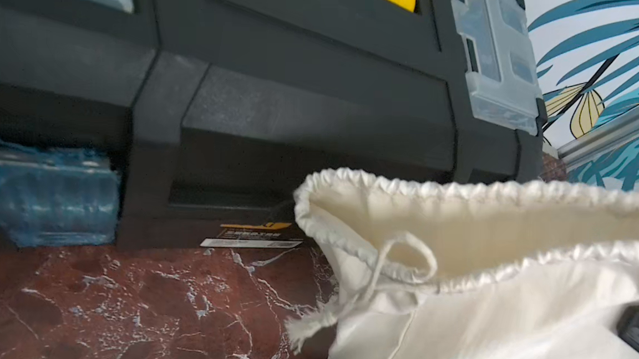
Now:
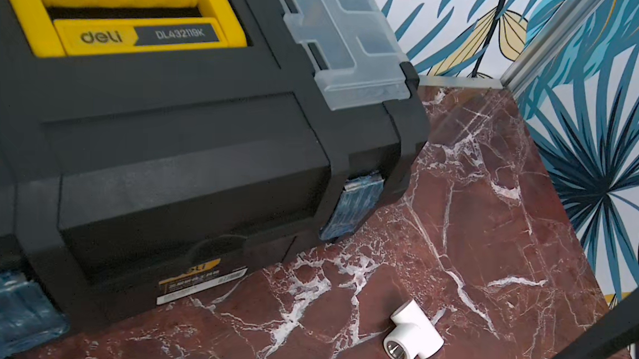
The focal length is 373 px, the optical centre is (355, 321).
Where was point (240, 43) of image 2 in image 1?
[409, 6]
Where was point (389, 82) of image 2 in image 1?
[524, 112]
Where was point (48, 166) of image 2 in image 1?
[198, 45]
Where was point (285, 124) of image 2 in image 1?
[432, 111]
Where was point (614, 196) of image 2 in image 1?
hidden
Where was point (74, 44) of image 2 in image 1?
out of view
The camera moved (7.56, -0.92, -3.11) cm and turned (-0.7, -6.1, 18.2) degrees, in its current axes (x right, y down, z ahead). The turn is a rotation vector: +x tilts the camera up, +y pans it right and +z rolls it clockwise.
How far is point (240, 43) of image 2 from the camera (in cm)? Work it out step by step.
Match in image 1: (409, 6)
Lens distortion: small, but non-square pixels can throw off triangulation
Depth by eye ~ 25.0 cm
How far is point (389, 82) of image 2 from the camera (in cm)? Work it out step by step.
Match in image 1: (524, 112)
Lens distortion: small, but non-square pixels can throw off triangulation
Depth by eye ~ 29.7 cm
